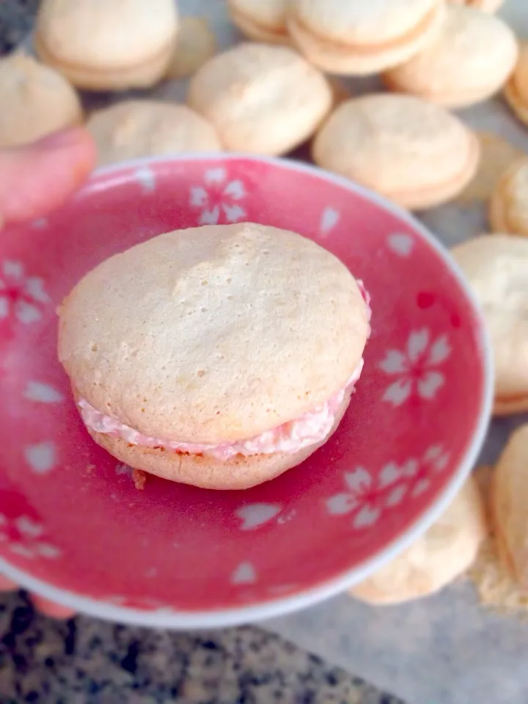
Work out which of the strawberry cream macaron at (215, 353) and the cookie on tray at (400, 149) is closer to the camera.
the strawberry cream macaron
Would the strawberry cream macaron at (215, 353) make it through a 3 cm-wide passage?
no
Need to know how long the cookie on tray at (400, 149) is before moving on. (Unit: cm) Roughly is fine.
~5 cm
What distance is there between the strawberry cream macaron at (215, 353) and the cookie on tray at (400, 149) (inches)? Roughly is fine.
~5 in
